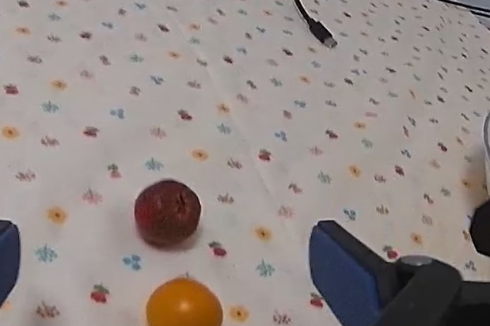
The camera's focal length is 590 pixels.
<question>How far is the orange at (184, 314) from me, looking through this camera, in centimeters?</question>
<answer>It's roughly 18.1 centimeters from the lens.</answer>
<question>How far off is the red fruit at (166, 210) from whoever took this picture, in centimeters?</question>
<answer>21.6 centimeters, roughly.</answer>
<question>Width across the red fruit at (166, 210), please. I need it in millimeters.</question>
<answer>Around 26 millimeters, I'd say.</answer>
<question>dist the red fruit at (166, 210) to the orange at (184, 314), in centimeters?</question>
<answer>4.5 centimeters</answer>
